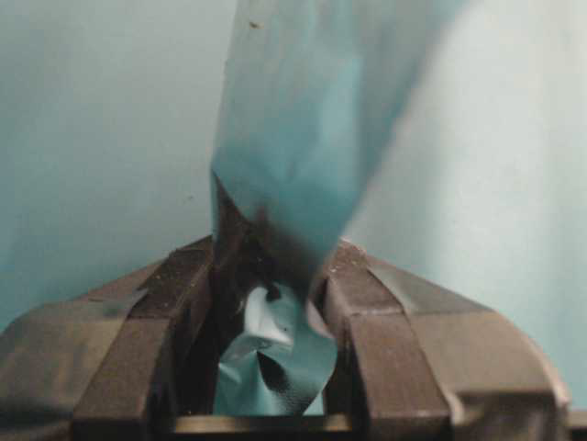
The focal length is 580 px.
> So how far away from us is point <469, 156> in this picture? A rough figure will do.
I'd estimate 9 inches.
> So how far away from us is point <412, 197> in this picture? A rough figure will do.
I'd estimate 8 inches.
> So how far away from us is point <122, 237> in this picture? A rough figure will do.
I'd estimate 7 inches.
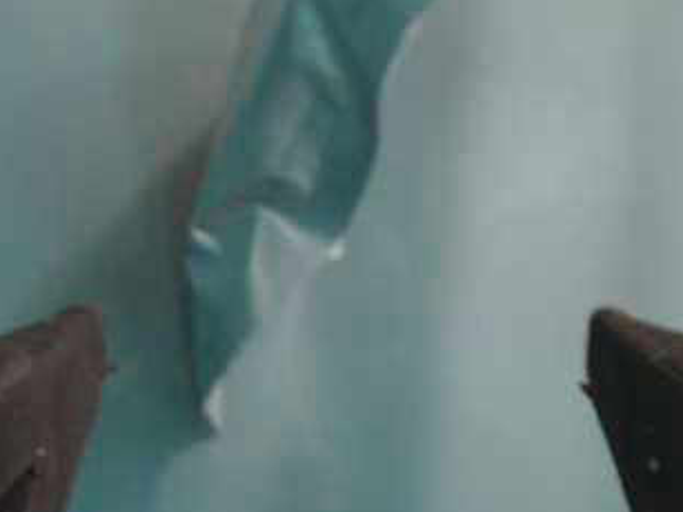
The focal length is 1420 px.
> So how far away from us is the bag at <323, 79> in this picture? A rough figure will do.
I'd estimate 11 inches.
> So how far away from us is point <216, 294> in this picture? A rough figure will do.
I'd estimate 12 inches.
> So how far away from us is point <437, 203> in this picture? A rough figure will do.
I'd estimate 14 inches.
